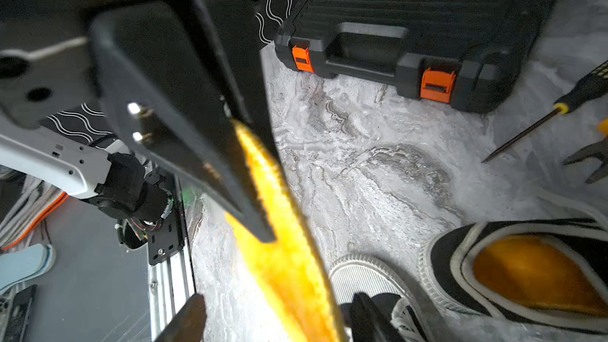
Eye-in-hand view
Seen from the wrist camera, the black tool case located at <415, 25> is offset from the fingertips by 186 mm to the right.
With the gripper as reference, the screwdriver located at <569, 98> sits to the right.
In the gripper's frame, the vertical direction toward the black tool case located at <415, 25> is up.
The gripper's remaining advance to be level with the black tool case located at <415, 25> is 327 mm.
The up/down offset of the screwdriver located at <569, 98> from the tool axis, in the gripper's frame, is 24 mm up.
